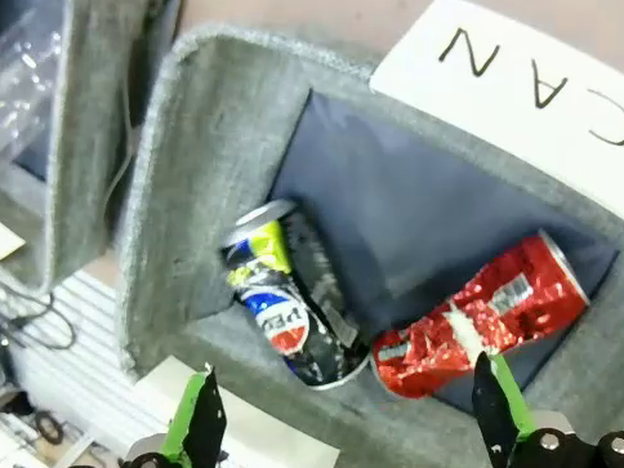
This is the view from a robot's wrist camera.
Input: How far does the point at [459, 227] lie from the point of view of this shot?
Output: ~27.2 centimetres.
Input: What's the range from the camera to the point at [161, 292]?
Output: ~29.2 centimetres.
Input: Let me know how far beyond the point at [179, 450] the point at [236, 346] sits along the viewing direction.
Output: ~22.7 centimetres.
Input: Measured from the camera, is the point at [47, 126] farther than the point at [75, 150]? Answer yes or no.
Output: Yes.
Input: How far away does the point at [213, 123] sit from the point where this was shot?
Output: ~25.4 centimetres.
